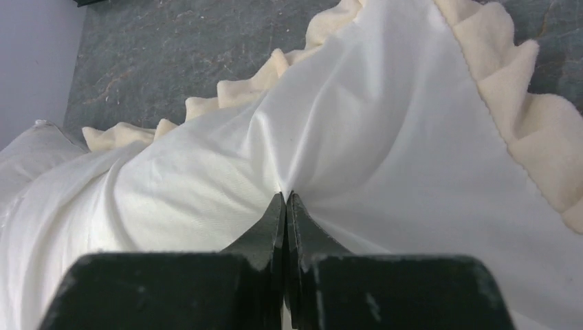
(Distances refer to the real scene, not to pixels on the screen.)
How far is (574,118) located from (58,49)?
2.948 ft

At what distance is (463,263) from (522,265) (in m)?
0.17

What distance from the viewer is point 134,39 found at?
518mm

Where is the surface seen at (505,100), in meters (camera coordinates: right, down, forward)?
(0.130, -0.040, 0.178)

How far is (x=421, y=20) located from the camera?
19.7 centimetres

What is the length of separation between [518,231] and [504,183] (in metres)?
0.03

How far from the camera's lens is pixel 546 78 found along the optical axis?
0.652ft

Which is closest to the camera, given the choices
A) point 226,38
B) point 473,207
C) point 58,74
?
point 473,207

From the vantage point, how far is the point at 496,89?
0.18 meters

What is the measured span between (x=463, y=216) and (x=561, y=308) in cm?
6.0

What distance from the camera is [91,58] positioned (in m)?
0.61

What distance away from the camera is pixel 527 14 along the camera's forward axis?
8.20 inches

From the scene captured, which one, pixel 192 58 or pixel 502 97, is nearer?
pixel 502 97

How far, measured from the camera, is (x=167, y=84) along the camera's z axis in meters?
0.45

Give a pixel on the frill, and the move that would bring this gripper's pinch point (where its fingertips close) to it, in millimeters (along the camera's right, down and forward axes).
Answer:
[509, 89], offset (134, -63, 27)

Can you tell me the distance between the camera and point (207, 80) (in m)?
0.40

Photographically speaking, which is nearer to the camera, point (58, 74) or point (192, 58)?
point (192, 58)

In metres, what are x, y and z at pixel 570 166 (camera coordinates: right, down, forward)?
(0.152, 0.000, 0.160)
